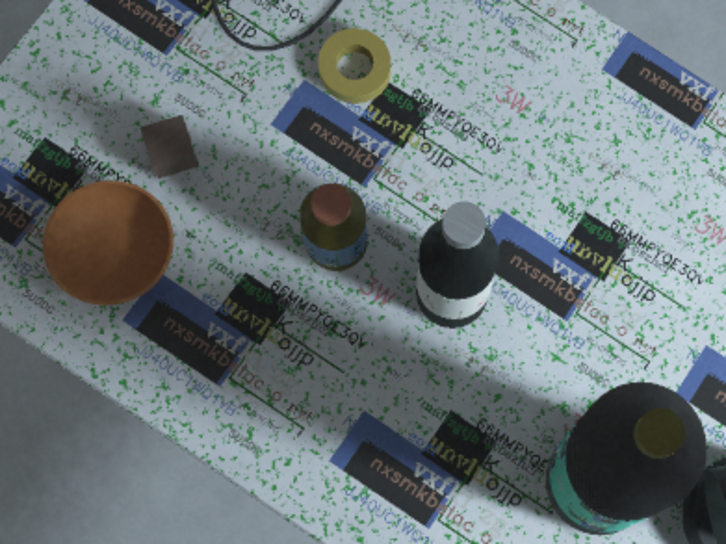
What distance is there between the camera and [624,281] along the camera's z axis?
4.325 ft

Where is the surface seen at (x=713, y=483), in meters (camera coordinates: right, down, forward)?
(0.259, 0.157, 1.160)

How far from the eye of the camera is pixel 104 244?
1.330 metres

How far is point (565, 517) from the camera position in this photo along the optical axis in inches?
49.25

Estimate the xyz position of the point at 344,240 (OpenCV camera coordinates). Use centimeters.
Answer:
(-1.4, -2.5, 124.1)

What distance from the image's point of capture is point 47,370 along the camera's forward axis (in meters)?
2.240

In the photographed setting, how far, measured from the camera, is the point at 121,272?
1.324 metres

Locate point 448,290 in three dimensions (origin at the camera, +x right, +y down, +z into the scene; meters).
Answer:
(0.063, 0.014, 1.177)

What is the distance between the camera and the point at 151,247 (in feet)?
4.353

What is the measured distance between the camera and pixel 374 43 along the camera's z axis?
134.9cm

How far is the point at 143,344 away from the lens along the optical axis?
51.75 inches

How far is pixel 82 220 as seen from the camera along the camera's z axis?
133.0 centimetres
